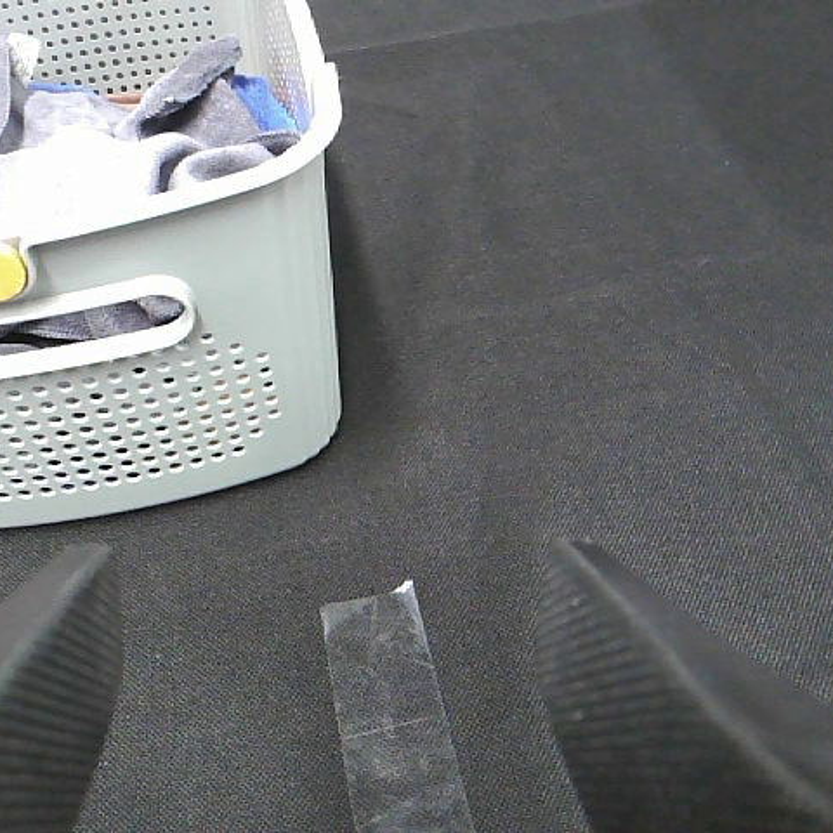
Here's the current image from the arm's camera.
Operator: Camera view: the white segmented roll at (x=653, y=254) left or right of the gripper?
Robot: I can't tell, because I don't see any white segmented roll.
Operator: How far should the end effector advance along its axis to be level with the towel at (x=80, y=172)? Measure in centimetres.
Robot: 33.4cm.
